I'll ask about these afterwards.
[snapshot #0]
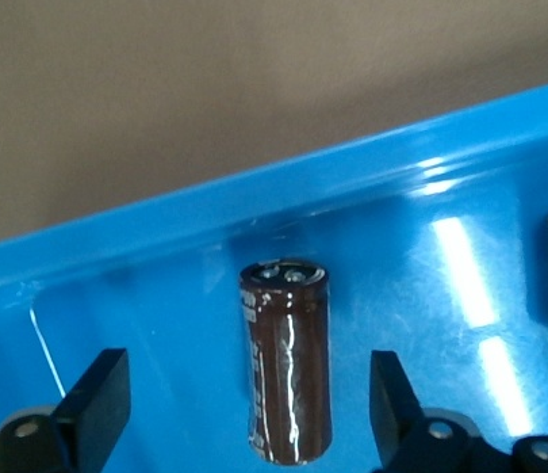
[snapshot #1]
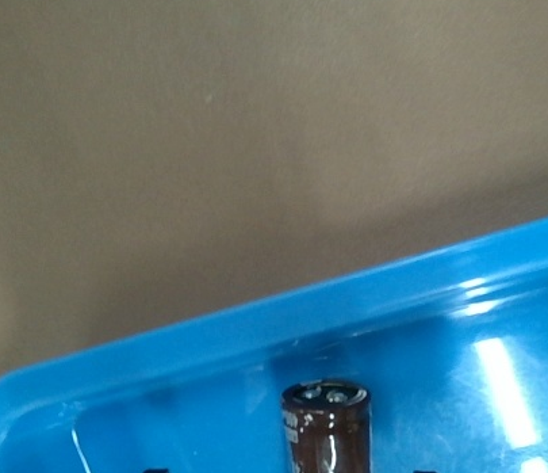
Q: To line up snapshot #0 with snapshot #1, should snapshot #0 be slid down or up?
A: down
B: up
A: A
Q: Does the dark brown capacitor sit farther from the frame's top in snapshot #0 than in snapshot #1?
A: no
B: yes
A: A
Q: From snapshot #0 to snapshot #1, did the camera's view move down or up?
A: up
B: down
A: A
